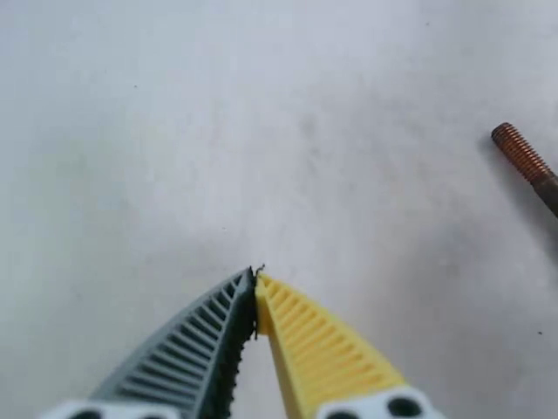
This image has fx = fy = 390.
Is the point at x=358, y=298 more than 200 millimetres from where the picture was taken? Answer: No
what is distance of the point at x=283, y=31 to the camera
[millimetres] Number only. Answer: 206
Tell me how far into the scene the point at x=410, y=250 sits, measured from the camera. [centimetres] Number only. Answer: 16.1
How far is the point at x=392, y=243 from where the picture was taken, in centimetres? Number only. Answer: 16.2
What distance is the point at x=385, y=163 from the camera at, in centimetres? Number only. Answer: 17.5
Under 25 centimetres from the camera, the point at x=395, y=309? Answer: Yes
